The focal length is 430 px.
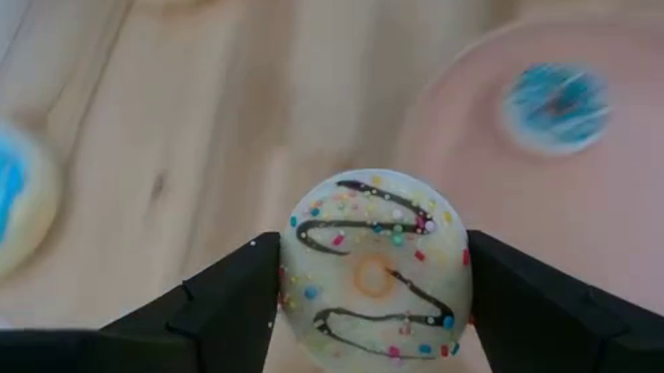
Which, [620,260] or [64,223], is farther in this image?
[64,223]

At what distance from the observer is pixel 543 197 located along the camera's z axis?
196 mm

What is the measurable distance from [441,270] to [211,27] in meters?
0.22

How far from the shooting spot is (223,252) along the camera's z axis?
0.682 feet

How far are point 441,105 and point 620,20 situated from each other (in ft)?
0.32

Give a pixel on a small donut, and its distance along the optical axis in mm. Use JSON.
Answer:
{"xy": [375, 283], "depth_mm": 91}

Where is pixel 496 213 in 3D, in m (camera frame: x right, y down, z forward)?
(0.074, 0.012, 0.194)

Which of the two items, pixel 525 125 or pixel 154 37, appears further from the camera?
pixel 154 37

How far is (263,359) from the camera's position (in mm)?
92

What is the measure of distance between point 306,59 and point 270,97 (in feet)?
0.10

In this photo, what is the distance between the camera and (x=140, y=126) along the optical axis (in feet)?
0.78

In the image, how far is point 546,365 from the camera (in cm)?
7.0

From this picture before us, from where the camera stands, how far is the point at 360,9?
0.25 meters

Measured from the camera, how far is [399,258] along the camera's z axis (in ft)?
0.30

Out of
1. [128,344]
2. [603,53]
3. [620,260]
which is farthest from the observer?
[603,53]

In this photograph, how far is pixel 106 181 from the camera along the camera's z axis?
0.23 meters

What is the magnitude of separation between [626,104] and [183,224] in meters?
0.22

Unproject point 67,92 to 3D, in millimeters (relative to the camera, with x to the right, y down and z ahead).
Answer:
(-155, -55, 250)
